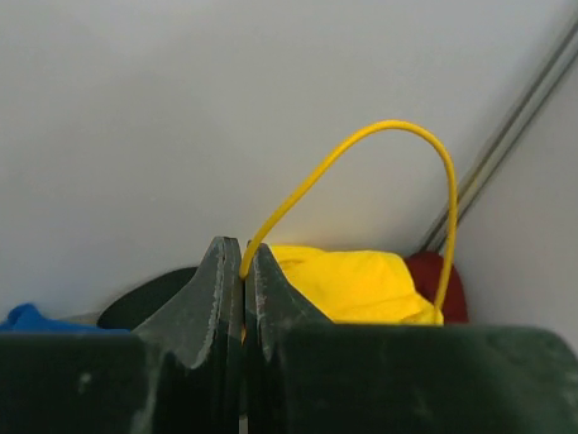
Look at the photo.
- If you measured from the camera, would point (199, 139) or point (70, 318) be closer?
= point (199, 139)
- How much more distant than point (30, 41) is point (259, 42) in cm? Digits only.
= 9.5
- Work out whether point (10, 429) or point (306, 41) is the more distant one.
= point (306, 41)
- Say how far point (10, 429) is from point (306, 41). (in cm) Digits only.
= 50.9
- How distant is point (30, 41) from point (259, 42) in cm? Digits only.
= 20.7
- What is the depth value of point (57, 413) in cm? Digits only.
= 3.0
